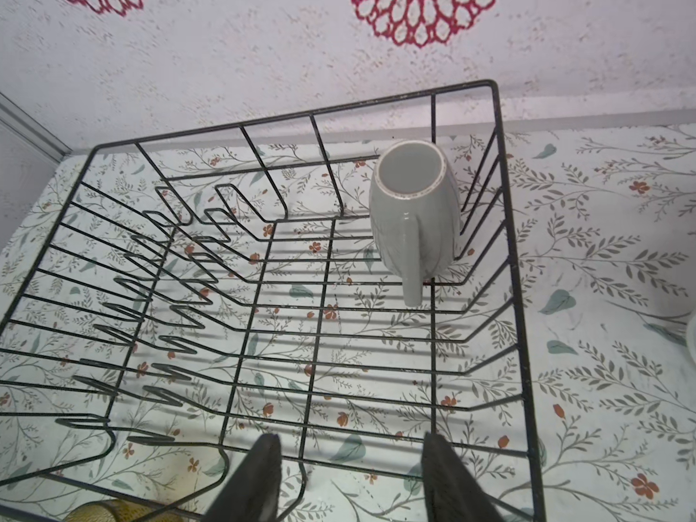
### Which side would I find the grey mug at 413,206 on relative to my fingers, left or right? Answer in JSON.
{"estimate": "right"}

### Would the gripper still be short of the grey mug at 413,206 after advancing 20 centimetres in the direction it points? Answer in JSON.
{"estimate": false}

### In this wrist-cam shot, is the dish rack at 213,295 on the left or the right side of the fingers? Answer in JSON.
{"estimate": "left"}

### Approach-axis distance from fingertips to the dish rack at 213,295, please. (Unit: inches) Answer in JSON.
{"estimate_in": 11.0}

